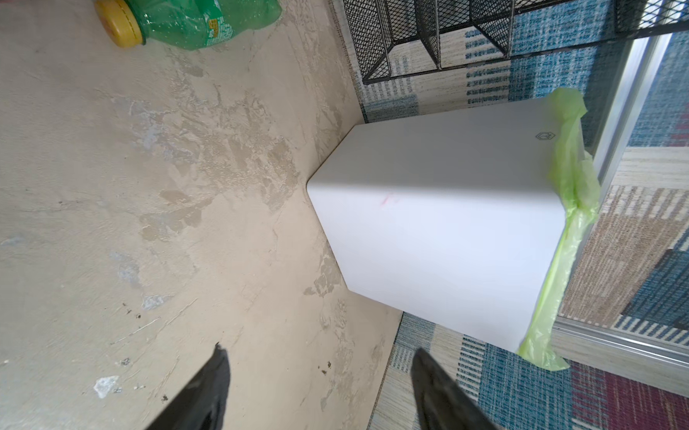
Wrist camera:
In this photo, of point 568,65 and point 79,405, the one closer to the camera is point 79,405.
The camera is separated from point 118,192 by 203 mm.
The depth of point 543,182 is 255 mm.
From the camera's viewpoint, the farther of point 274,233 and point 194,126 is point 274,233.
